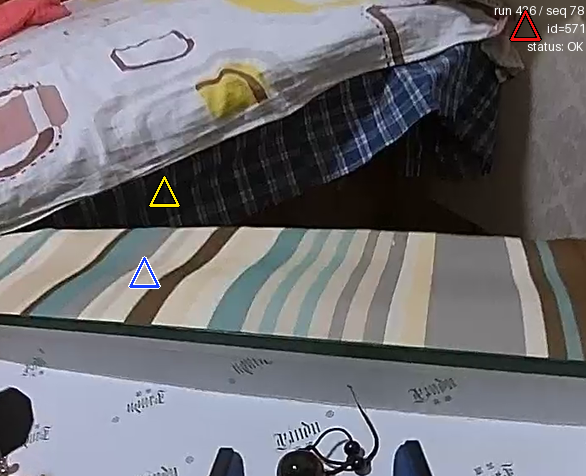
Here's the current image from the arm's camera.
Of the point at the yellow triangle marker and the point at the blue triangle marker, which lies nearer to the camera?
the point at the blue triangle marker
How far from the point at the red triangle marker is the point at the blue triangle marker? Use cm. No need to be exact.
72 cm
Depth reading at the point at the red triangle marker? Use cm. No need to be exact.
72 cm
